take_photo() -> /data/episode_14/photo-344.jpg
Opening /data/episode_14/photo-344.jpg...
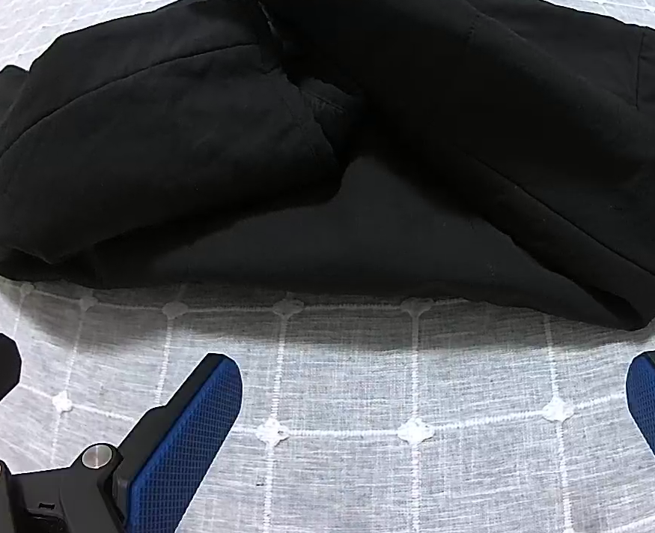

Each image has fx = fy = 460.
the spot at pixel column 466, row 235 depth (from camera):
8.3 inches.
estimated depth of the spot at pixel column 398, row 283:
8.2 inches.
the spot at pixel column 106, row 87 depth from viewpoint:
7.7 inches.
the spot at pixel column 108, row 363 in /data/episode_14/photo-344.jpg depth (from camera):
9.4 inches.
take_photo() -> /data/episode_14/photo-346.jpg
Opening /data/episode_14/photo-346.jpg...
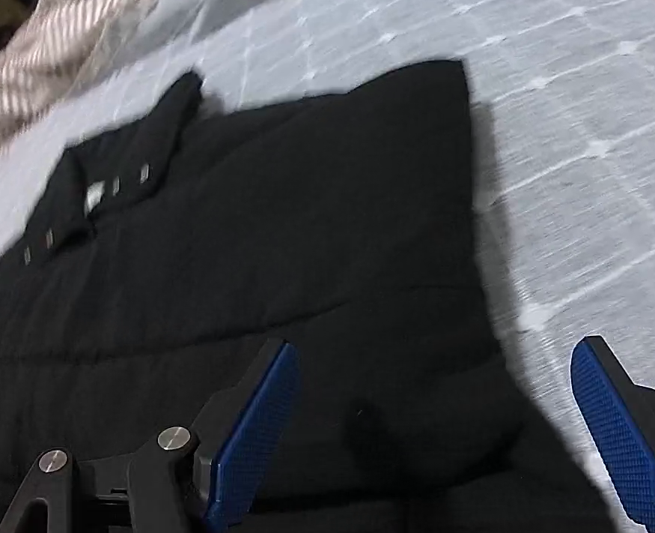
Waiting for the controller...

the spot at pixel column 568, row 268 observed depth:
6.2 inches.
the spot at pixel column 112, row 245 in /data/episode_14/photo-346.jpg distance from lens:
11.4 inches.
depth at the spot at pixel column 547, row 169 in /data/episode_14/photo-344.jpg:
7.0 inches.
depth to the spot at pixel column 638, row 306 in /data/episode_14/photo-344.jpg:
7.2 inches.
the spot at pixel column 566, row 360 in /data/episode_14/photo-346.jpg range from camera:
5.5 inches.
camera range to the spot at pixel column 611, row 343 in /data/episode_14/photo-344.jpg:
7.6 inches.
